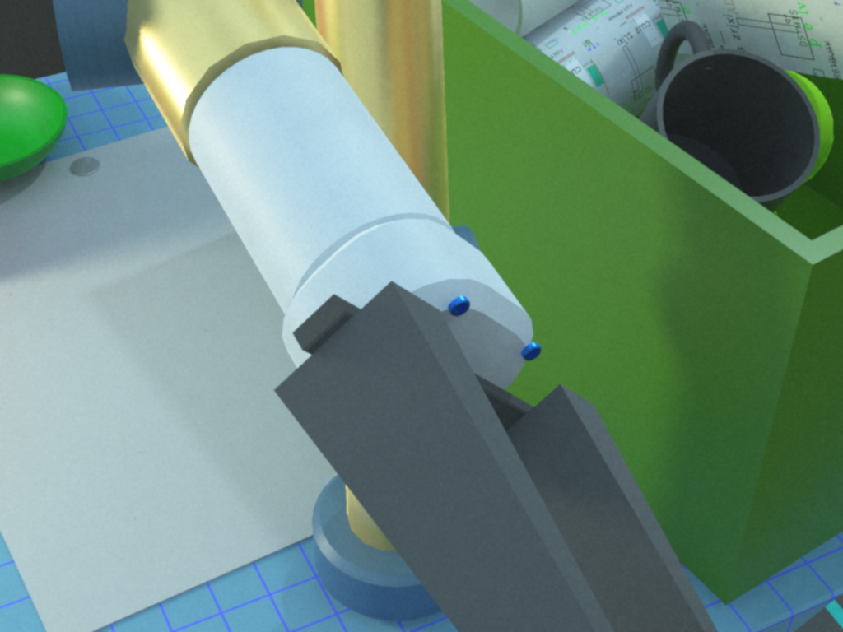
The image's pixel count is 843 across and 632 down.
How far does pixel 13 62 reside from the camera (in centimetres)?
125.4

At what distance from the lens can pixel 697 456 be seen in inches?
26.07

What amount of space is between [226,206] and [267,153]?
0.073ft

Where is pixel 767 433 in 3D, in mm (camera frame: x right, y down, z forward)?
(152, 51, 610)

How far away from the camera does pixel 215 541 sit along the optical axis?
2.359 ft

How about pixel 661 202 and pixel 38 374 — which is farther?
pixel 38 374

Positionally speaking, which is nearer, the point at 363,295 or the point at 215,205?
the point at 363,295

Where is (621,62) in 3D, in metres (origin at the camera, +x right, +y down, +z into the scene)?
(0.113, -0.144, 0.789)

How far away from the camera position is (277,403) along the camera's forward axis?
793 mm

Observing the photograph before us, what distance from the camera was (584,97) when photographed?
632 millimetres

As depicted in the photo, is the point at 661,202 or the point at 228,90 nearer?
the point at 228,90

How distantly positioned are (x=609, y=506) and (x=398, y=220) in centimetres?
8.2

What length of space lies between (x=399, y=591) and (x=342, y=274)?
1.243 ft

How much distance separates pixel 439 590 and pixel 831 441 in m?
0.438

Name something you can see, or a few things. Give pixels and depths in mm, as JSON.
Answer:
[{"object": "coin", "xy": [85, 166], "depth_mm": 959}]

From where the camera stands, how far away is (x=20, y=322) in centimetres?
84.3

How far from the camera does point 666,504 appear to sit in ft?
2.303

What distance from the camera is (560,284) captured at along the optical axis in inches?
27.82
